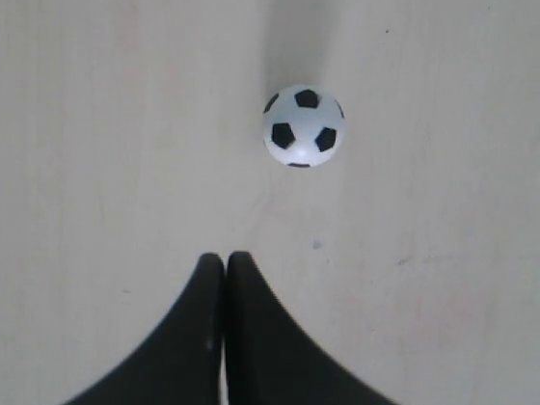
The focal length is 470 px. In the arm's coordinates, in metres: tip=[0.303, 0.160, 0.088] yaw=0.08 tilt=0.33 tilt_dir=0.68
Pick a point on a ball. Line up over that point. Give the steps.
Ball: at (303, 117)
Where the gripper would land: (166, 193)
Error right in the image ≈ 0.050 m
Error up in the image ≈ 0.037 m
Image right, in the arm's axes = (cos(yaw), sin(yaw)) = (cos(0.08), sin(0.08)) = (0.997, 0.080)
Image up, in the arm's axes = (-sin(yaw), cos(yaw)) = (-0.080, 0.997)
Move = error right × image right + error up × image up = 0.050 × (0.997, 0.080) + 0.037 × (-0.080, 0.997) = (0.047, 0.041) m
New position = tip + move = (0.303, 0.160) + (0.047, 0.041) = (0.350, 0.201) m
Distance to move = √(0.047² + 0.041²) = 0.062 m
Already lined up (within 0.02 m)? 0.062 ≥ 0.02, so no
